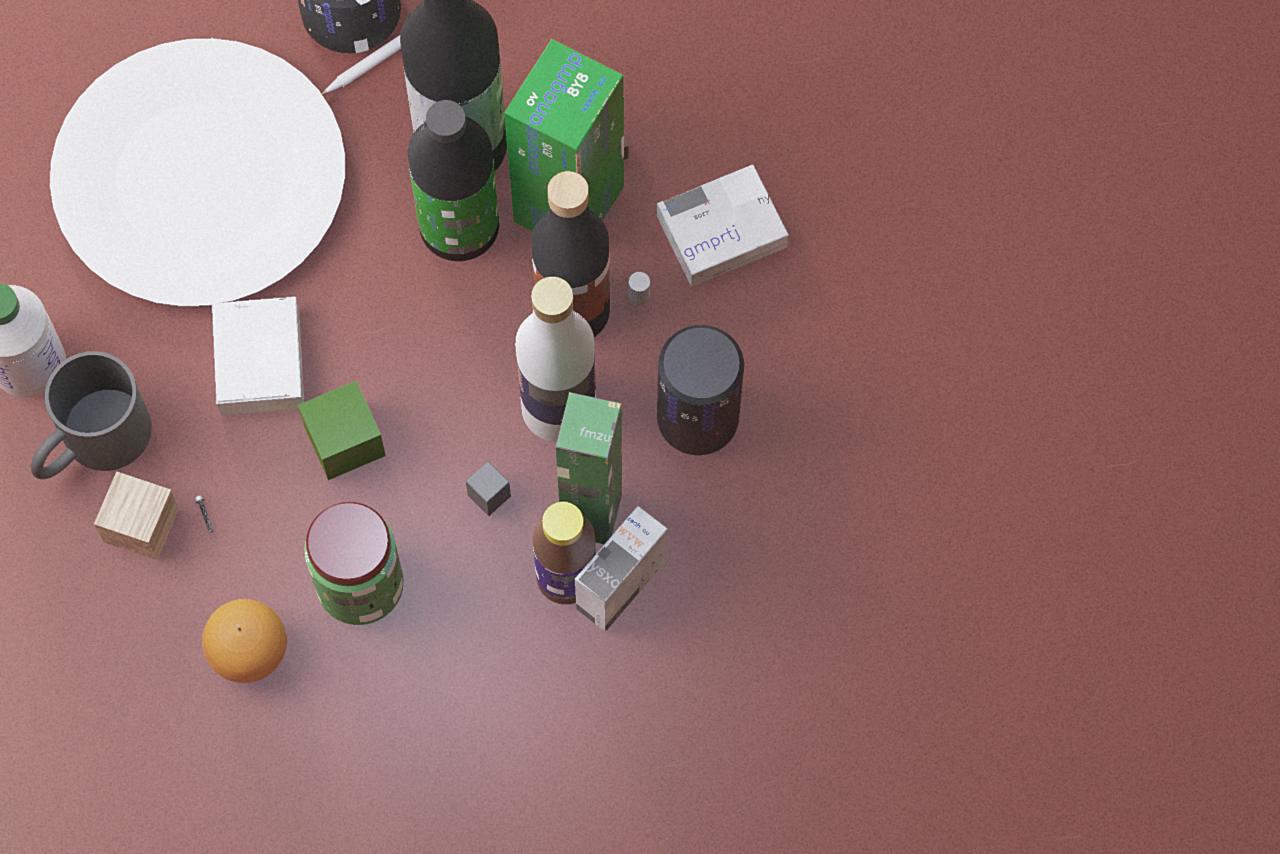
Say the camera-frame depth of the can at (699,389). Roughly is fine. 2.3 meters.
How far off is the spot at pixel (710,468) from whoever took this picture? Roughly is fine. 2.4 meters.
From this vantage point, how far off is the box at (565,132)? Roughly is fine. 2.3 meters.
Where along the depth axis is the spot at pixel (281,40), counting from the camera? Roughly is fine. 2.5 meters.
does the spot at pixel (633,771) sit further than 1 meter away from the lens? Yes.
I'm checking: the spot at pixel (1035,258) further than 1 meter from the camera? Yes.
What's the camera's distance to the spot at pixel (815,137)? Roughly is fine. 2.5 meters.
